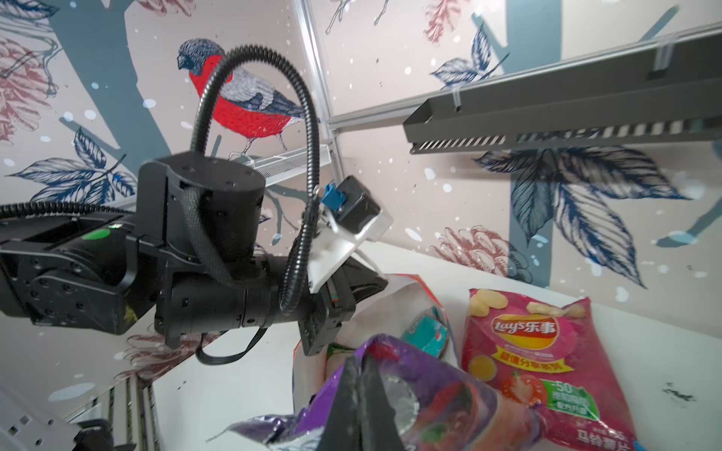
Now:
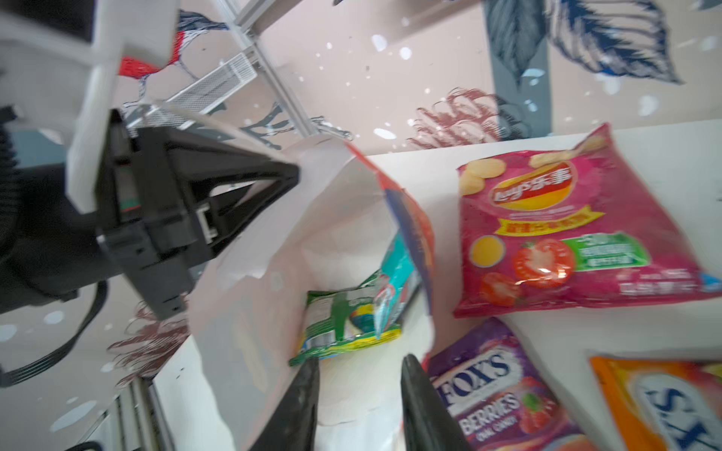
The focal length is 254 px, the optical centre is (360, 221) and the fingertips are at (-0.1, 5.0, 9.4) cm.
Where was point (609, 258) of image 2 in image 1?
[571, 406]
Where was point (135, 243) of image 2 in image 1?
[335, 317]
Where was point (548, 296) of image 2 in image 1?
[524, 421]
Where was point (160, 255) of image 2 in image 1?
[337, 324]
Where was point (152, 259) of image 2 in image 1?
[333, 326]
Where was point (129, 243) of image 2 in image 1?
[333, 317]
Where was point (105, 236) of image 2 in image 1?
[329, 311]
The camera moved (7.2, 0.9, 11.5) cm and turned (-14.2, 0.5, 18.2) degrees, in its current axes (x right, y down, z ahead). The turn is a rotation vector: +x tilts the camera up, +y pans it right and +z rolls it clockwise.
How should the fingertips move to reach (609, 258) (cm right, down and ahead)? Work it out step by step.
Same point in image 1: (571, 406)
Lens distortion: small
Without the rotation = (571, 406) rotated by (14.2, -0.5, -18.2) degrees = (579, 260)
Disparity in x = 579 − 609 = -30 px
Pixels from centre = 579 − 360 = 219 px
Depth = (focal length × move right − pixels from centre × move ahead) ÷ disparity = (254 × 7.2 − 219 × 11.5) ÷ (-30) = (1828.8 − 2518.5) ÷ (-30) = -689.7 ÷ (-30) = 23.0 cm
Right of the camera ≈ 22.7 cm
Down from the camera ≈ 3.2 cm
Offset = (right, down, depth) − fingertips = (22.7, 3.2, 23.0) − (-0.1, 5.0, 9.4) = (22.8, -1.8, 13.6) cm
If I closed now, would that point be between the fingertips? no
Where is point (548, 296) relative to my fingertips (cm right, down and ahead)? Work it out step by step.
Same point in image 1: (524, 421)
Lens distortion: small, but non-square pixels can throw off triangulation
Depth ≈ 25.6 cm
Right of the camera ≈ 19.0 cm
Down from the camera ≈ 7.1 cm
Offset = (right, down, depth) − fingertips = (19.0, 7.1, 25.6) − (-0.1, 5.0, 9.4) = (19.1, 2.1, 16.2) cm
If I closed now, would that point be between the fingertips? no
